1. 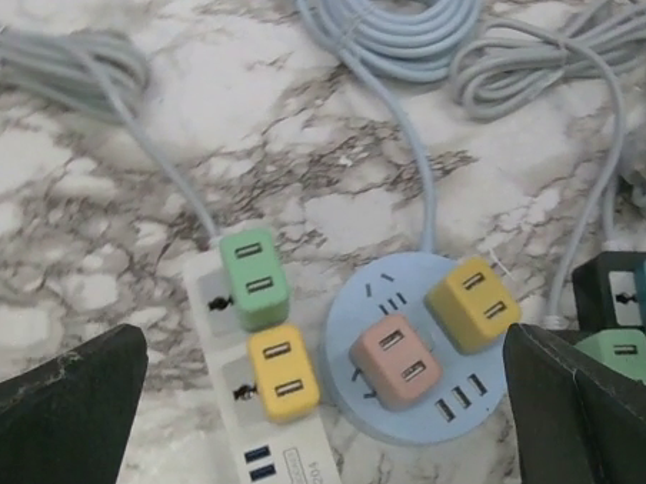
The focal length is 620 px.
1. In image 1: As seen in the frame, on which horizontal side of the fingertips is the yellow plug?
right
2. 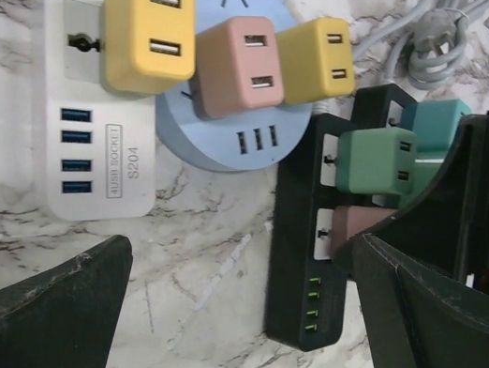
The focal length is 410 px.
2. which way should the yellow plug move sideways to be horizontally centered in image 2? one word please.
right
